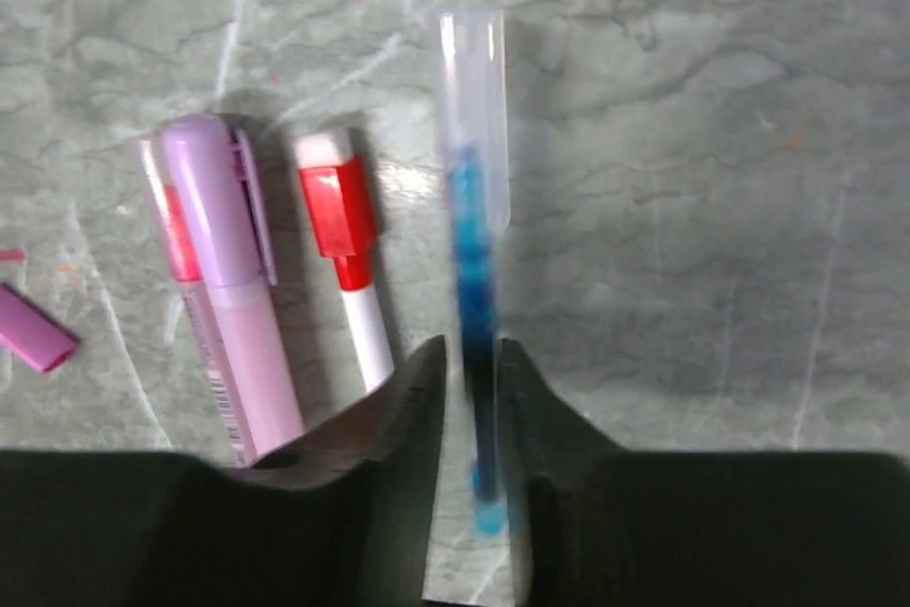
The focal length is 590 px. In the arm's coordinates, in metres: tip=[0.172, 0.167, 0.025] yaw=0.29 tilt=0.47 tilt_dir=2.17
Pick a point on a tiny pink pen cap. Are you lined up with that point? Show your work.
Tiny pink pen cap: pixel (27, 332)
Where the gripper would land: (471, 354)
Gap right in the image: about -0.143 m
Gap up in the image: about -0.011 m (measured parallel to the ground, though from here the point appears above the landing spot)
Image right, in the arm's axes = (cos(yaw), sin(yaw)) = (cos(0.29), sin(0.29)) = (0.958, 0.286)
Image up, in the arm's axes = (-sin(yaw), cos(yaw)) = (-0.286, 0.958)
Move = gap right * image right + gap up * image up = -0.143 * (0.958, 0.286) + (-0.011) * (-0.286, 0.958) = (-0.134, -0.051) m
Goal = tip + move = (0.172, 0.167) + (-0.134, -0.051) = (0.038, 0.116) m
Length of the move = sqrt((-0.134)^2 + (-0.051)^2) = 0.143 m
Lined up (within 0.02 m)? 0.143 >= 0.02, so no
